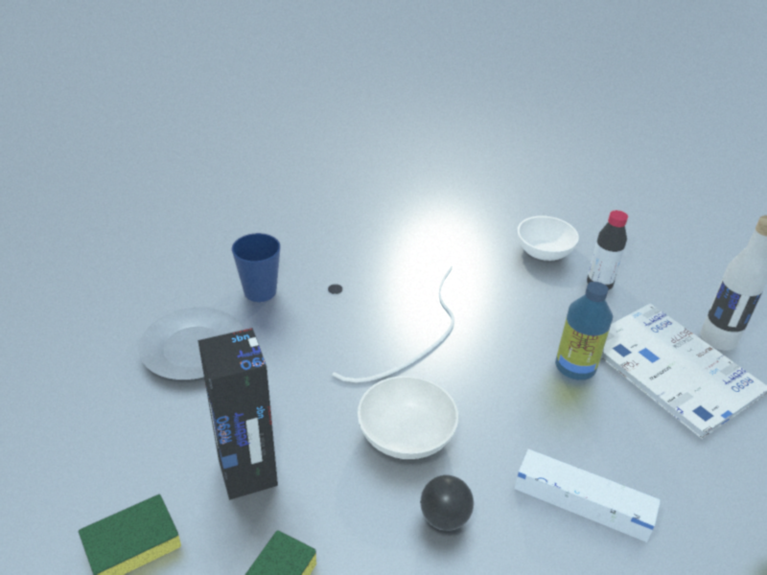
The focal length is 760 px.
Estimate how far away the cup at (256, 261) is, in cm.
126.3
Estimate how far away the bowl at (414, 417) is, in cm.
106.2
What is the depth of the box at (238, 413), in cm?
87.4
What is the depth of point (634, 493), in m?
0.956
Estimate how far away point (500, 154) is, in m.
1.669
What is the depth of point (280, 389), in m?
1.120
